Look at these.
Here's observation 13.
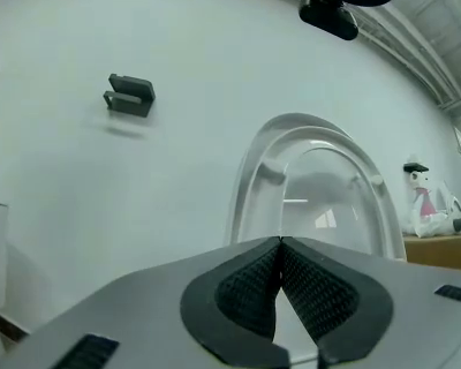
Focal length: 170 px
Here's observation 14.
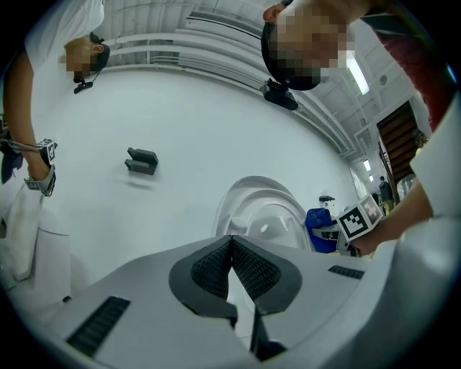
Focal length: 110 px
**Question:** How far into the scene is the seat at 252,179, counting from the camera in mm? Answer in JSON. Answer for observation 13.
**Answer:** {"estimate_mm": 293}

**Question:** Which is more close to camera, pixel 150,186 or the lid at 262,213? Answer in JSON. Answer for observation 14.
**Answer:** {"estimate": "lid at 262,213"}

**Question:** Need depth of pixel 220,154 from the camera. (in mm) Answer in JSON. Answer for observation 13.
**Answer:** {"estimate_mm": 676}

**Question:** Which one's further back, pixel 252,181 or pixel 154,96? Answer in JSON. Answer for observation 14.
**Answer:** {"estimate": "pixel 154,96"}

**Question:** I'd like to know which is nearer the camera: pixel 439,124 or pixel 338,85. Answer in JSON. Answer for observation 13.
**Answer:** {"estimate": "pixel 338,85"}

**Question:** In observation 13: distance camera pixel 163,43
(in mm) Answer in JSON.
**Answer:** {"estimate_mm": 733}

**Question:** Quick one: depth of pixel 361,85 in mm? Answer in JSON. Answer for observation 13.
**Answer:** {"estimate_mm": 970}

